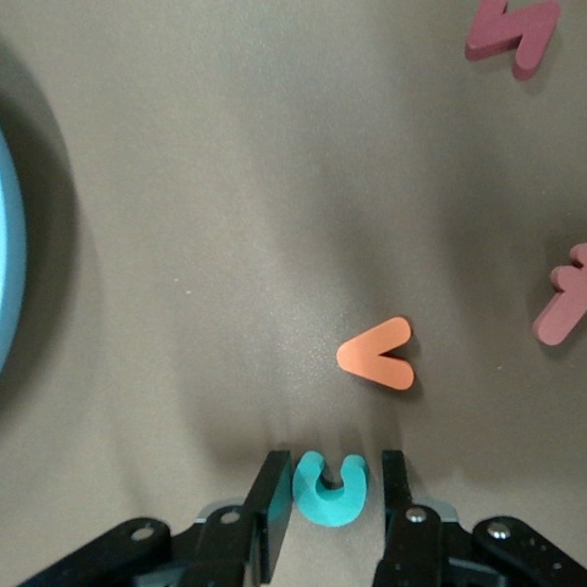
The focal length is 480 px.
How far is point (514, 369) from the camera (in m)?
0.152
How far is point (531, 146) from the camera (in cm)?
15.2
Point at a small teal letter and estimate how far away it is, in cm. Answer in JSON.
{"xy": [330, 487], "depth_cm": 15.8}
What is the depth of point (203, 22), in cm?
16.4
